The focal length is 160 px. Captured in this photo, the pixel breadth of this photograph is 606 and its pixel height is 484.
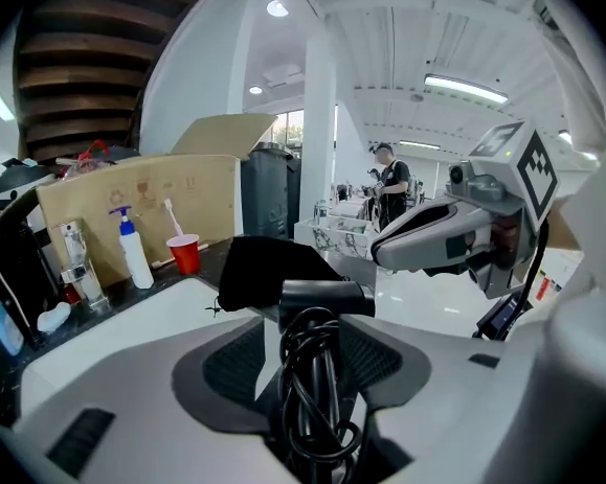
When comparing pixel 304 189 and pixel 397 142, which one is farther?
pixel 397 142

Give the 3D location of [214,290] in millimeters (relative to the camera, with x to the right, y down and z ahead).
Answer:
(-179, 97, 287)

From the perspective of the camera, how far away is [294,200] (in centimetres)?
150.2

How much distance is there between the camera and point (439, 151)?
11.990 feet

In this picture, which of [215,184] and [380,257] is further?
[215,184]

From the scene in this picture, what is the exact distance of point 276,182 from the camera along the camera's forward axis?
3.733 ft

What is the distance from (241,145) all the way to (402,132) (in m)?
5.267

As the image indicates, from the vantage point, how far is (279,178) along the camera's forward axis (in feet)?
3.843

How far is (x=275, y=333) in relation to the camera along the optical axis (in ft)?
0.681

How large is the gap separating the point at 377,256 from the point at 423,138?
5.692m

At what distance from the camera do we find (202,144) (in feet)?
1.805

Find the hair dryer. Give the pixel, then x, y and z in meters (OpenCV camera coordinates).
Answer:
(327, 297), at (0.028, 0.064, 0.176)

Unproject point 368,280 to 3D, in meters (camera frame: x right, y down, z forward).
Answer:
(0.148, 0.087, 0.336)

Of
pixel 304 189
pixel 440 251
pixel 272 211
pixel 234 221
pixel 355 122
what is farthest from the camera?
pixel 355 122

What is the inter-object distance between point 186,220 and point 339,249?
763 mm

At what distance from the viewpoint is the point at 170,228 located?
336mm

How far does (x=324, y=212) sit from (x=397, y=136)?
482.8 cm

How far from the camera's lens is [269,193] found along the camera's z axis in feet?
3.563
